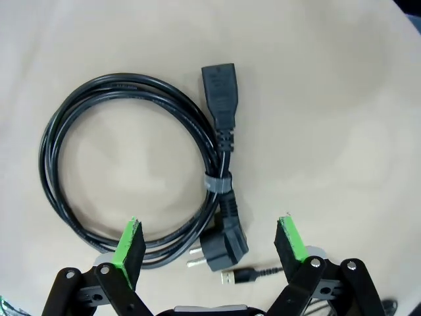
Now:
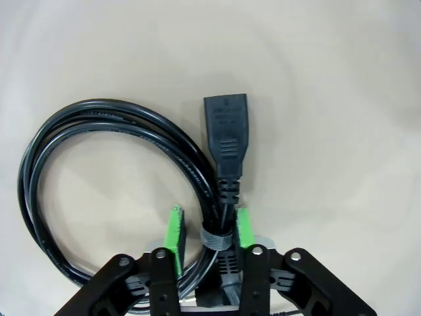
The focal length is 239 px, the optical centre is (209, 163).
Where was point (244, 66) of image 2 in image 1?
[230, 43]
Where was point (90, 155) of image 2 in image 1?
[107, 123]
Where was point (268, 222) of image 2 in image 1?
[260, 171]
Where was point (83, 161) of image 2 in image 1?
[101, 129]
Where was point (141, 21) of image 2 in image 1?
[147, 13]
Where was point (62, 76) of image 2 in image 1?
[80, 60]
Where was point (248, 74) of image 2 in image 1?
[233, 49]
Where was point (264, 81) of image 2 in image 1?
[246, 54]
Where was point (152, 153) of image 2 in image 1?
[160, 116]
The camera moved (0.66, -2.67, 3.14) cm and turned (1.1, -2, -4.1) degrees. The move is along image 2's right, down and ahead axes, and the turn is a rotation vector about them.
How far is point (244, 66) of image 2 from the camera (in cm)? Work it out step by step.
In image 1: (230, 43)
Lens distortion: too large to triangulate
Depth ≈ 12.5 cm
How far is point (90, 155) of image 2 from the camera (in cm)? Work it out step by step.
In image 1: (107, 123)
Lens distortion: too large to triangulate
Depth ≈ 13.9 cm
